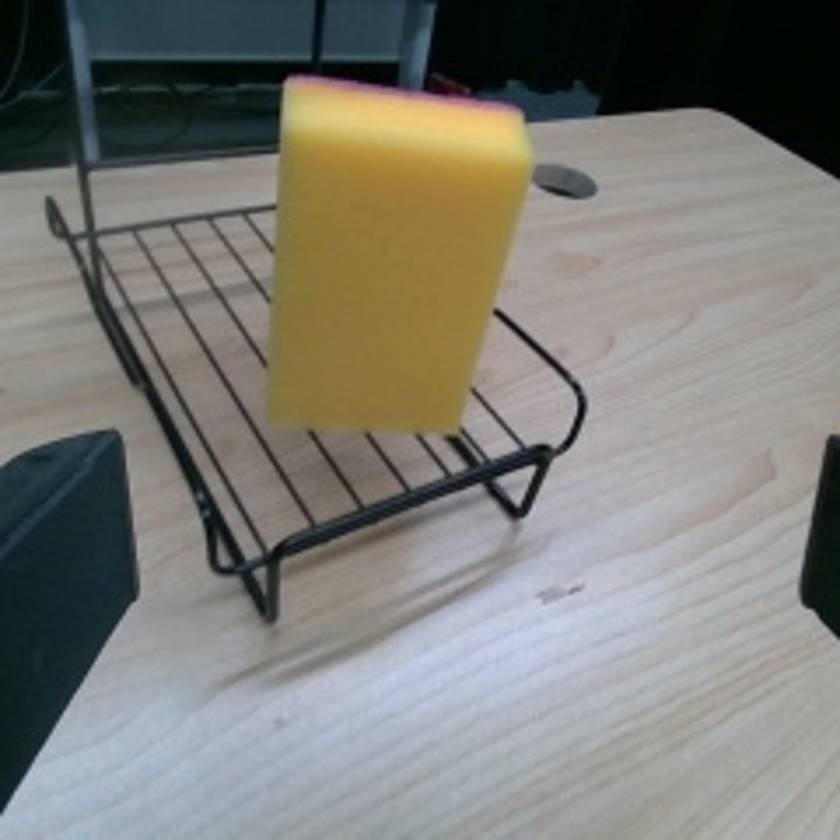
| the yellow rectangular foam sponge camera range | 204 millimetres. |
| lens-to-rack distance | 294 millimetres. |
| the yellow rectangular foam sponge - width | 66 millimetres. |
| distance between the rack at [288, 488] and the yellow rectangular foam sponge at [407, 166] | 138 millimetres. |
